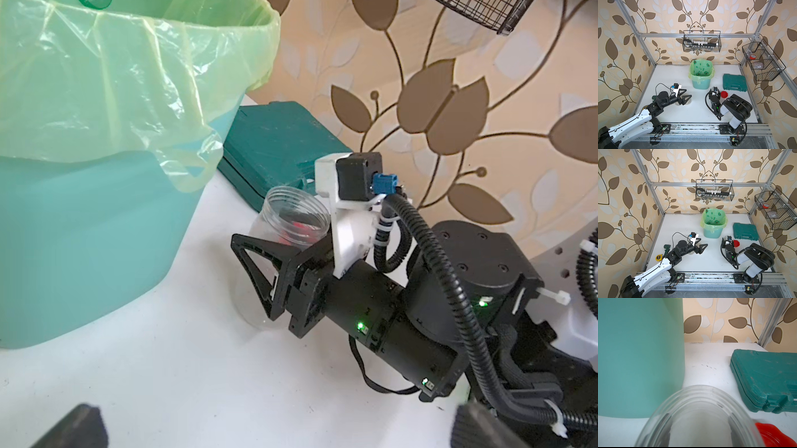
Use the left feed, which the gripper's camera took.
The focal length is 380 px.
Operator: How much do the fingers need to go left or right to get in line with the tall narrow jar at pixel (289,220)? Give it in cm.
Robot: right: 1.0
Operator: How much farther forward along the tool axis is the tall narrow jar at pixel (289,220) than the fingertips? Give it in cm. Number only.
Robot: 25.5
